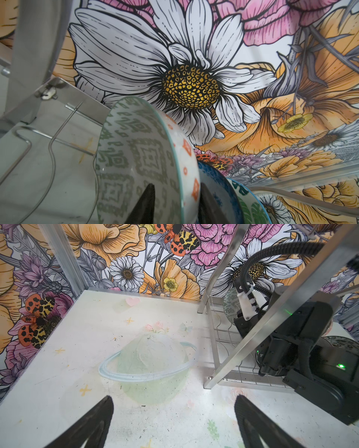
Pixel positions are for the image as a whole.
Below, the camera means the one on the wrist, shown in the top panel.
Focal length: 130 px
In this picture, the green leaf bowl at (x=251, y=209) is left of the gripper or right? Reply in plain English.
To line up with the green leaf bowl at (x=251, y=209), the gripper must shift right.
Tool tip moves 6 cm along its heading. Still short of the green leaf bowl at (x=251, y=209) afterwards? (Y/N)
N
